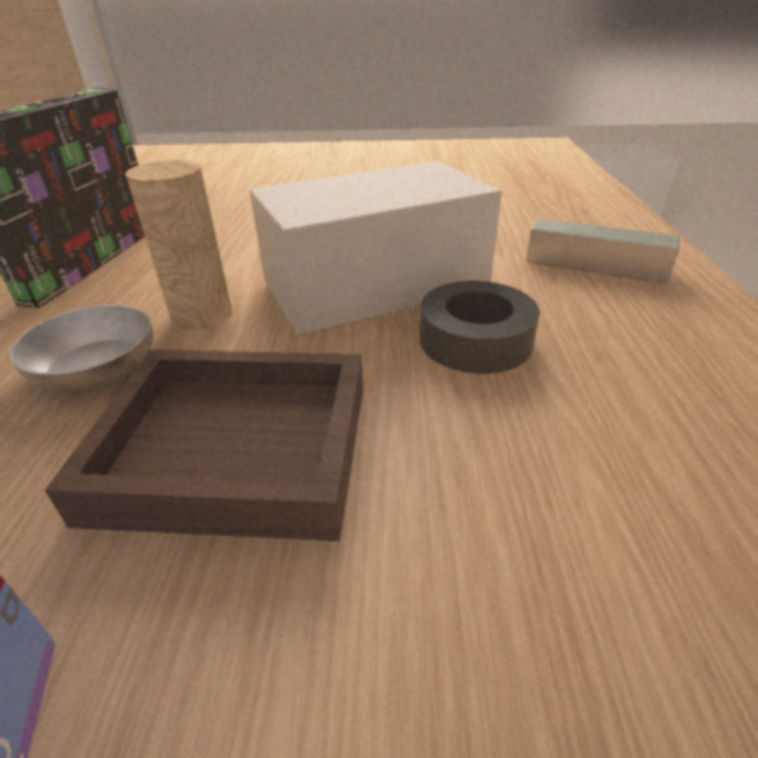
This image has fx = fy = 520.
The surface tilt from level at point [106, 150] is 90 deg.
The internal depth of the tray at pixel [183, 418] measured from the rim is 12 mm.
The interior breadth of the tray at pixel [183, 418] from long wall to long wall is 64 mm.
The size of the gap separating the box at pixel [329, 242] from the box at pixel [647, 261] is 40 mm.
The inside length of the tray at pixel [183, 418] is 77 mm.
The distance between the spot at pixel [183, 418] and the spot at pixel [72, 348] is 94 mm.
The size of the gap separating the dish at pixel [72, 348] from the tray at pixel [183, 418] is 9 mm.
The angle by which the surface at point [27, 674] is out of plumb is 0 deg.
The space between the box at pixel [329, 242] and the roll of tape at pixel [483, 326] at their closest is 15 mm.
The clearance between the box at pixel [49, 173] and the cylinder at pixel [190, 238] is 77 mm.
